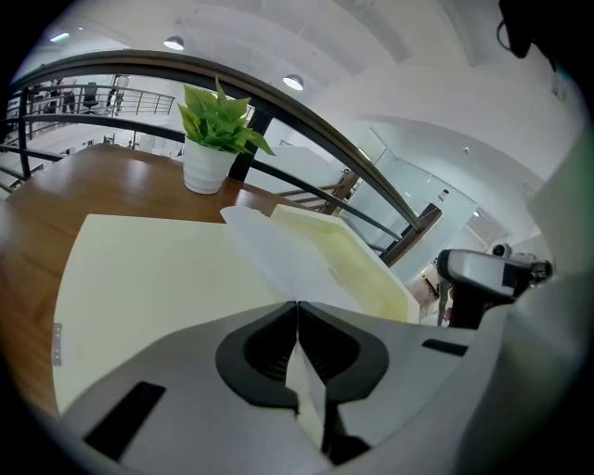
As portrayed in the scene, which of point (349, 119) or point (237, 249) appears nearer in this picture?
point (237, 249)

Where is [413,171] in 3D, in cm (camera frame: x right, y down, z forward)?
(294.8, -163.6, 274.1)

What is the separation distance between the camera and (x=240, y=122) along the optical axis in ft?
0.64

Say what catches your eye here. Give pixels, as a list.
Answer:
- paper [287,261]

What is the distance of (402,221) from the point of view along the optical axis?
2.76m

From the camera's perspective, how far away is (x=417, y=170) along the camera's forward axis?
266.1 cm

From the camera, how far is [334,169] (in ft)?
7.20

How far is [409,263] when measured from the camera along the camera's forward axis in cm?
256.0

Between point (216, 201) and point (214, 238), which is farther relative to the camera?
point (216, 201)

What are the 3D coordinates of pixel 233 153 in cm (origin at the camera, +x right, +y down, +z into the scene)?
(-11.3, -14.8, 21.9)

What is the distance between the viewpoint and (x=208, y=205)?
0.774ft

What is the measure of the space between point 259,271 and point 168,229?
14.1 cm

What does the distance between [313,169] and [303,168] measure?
0.570 ft

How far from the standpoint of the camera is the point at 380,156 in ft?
10.38

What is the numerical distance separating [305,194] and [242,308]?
2.24 m

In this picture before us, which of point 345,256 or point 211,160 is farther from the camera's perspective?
point 345,256

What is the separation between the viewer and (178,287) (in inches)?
4.62

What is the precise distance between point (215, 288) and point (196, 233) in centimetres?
9.1
